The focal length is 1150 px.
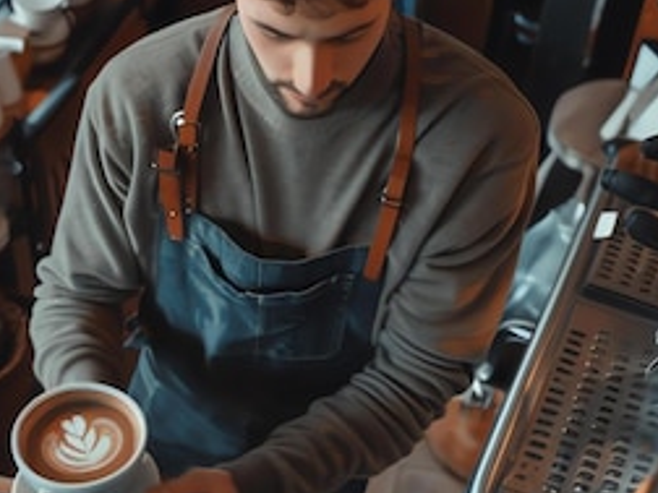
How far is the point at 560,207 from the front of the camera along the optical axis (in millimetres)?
2362

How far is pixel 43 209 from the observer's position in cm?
267

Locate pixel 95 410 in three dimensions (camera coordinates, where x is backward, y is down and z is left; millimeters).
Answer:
(-1088, 158, 224)

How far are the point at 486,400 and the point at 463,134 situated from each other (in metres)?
0.65

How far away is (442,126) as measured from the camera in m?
1.28

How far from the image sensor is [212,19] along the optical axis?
1334mm

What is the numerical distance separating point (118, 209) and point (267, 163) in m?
0.20

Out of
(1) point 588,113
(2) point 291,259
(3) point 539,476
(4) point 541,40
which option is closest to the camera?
(3) point 539,476

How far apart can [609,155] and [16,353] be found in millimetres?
1433

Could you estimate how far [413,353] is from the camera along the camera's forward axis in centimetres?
140

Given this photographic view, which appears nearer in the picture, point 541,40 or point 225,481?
point 225,481

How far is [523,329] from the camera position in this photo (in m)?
1.83

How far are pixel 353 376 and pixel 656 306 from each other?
1.26 ft

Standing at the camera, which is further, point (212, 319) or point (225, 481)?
point (212, 319)

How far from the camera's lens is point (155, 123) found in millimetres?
1316

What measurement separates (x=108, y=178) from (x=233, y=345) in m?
0.28

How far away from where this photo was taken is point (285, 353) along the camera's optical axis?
4.89 ft

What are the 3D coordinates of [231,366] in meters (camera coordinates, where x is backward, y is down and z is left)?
(-1.53, 0.16, 0.13)

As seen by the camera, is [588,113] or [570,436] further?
[588,113]

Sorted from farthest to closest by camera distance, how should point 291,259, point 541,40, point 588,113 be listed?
point 541,40 → point 588,113 → point 291,259

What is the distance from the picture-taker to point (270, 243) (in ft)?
4.57

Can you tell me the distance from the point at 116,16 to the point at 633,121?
134cm

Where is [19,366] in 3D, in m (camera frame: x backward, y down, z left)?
(-2.67, 0.28, 0.73)
